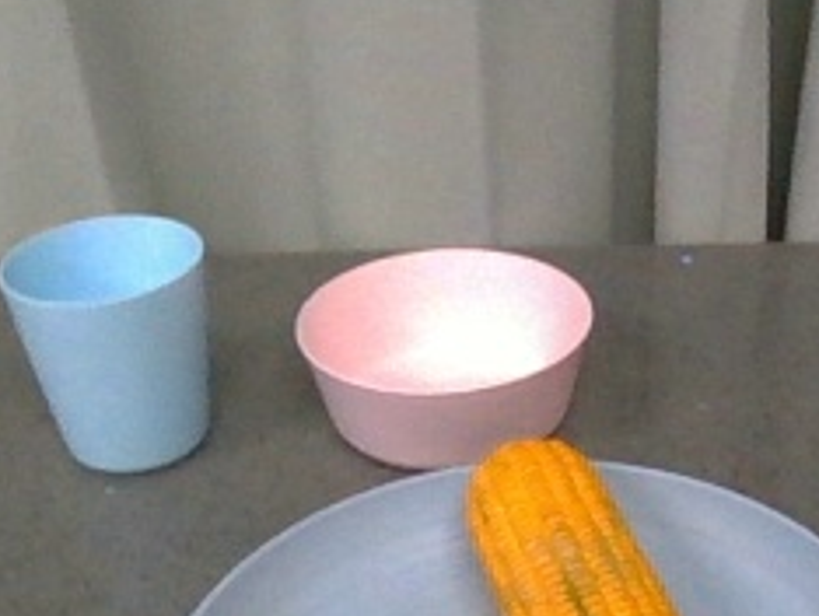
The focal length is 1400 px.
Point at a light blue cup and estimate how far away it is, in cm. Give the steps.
Pixel: (106, 393)
Edges: (99, 219), (109, 471)
Apparent size = sqrt((109 - 99)^2 + (471 - 219)^2) = 252 px
Physical size ≈ 10.0 cm
Distance = focal length * physical size / apparent size = 1400 * 10.0 / 252 = 55.6 cm
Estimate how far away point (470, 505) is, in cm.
45.2
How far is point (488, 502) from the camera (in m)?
0.445
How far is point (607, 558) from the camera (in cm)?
40.8
